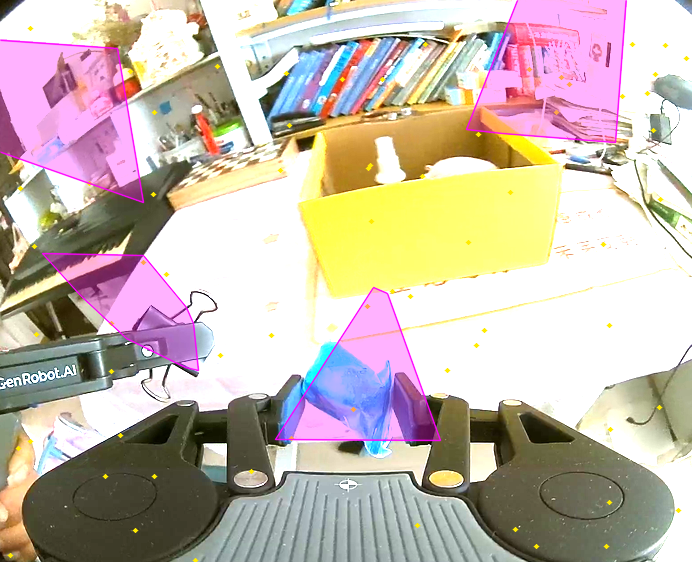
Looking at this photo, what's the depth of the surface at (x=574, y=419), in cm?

~63.2 centimetres.

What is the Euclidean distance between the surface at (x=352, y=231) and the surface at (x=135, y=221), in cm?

~61.8 centimetres.

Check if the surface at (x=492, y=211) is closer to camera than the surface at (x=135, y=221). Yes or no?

Yes.

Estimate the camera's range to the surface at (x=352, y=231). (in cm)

~29.2 centimetres.

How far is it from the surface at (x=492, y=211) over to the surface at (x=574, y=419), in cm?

~69.1 centimetres.

